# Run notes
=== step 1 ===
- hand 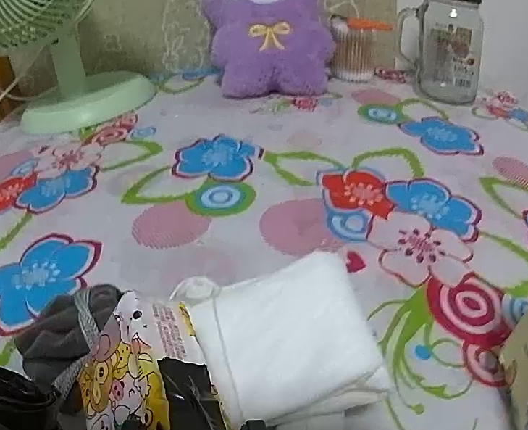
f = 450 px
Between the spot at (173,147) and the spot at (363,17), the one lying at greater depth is the spot at (363,17).
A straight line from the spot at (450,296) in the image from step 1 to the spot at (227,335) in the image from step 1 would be 134 mm long.
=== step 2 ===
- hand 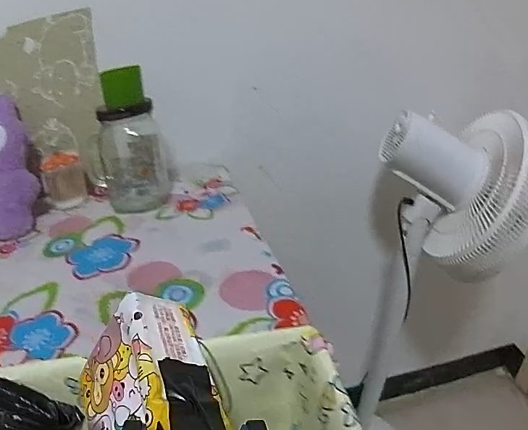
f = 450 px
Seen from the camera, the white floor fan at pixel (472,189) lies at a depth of 621 mm.
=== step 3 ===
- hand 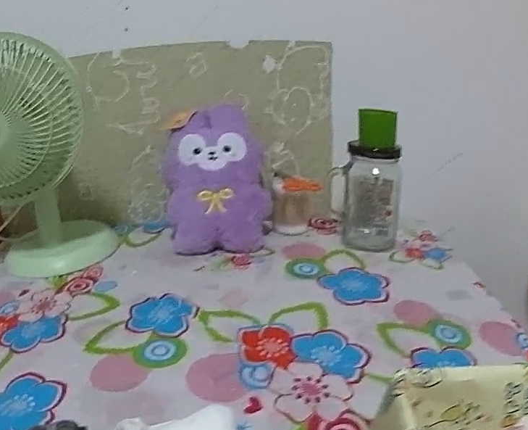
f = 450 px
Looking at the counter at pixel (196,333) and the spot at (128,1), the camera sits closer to the counter at pixel (196,333).
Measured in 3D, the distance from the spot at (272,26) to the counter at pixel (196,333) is 465 mm.
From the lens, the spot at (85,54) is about 622 mm away.
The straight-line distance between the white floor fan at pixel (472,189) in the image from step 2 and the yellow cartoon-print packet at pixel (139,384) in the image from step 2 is 621 mm.
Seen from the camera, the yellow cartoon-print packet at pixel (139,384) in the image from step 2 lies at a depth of 116 mm.
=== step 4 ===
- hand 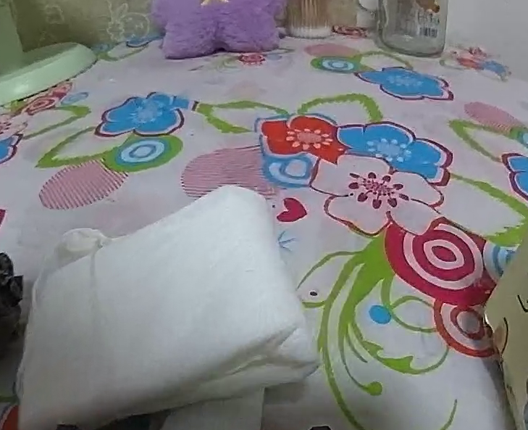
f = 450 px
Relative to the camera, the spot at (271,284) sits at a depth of 113 mm.
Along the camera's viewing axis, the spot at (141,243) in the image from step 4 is 135 mm out.
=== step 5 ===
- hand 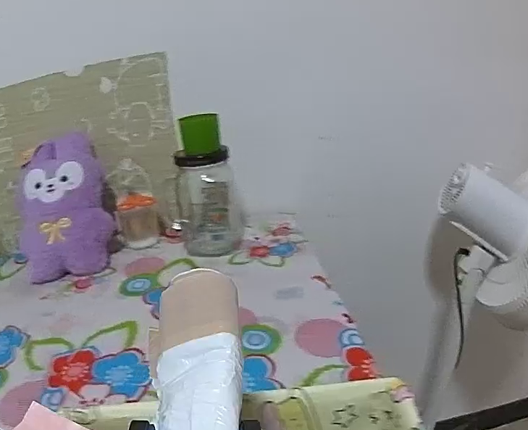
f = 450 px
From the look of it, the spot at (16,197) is 597 mm from the camera.
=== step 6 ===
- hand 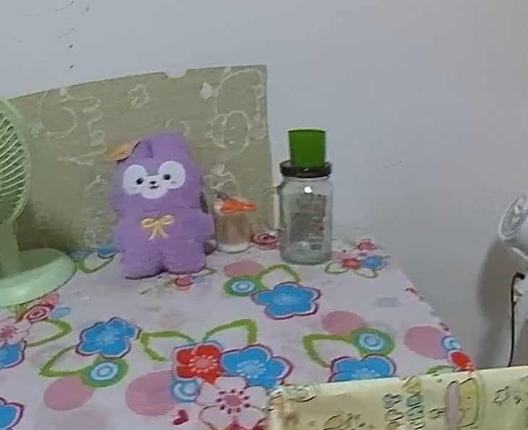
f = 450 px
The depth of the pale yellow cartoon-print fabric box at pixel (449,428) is 255 mm.
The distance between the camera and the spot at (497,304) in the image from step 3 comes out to 469 mm.
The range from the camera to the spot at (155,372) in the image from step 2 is 113 mm.
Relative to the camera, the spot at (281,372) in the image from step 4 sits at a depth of 107 mm.
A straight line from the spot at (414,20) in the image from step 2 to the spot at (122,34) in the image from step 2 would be 476 mm long.
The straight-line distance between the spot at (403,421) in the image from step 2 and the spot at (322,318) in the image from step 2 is 450 mm.
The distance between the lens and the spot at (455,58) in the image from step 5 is 708 mm.
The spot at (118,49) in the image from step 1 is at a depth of 593 mm.
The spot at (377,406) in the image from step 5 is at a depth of 223 mm.
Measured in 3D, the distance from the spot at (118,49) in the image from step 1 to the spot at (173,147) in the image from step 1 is 293 mm.
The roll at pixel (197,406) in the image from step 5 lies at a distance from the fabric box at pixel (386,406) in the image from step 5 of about 151 mm.
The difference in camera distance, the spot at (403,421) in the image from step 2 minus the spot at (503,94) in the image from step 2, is 274 mm.
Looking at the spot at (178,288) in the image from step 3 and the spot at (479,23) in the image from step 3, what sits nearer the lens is the spot at (178,288) in the image from step 3.
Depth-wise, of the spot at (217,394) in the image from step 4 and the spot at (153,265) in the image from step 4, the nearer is the spot at (217,394) in the image from step 4.
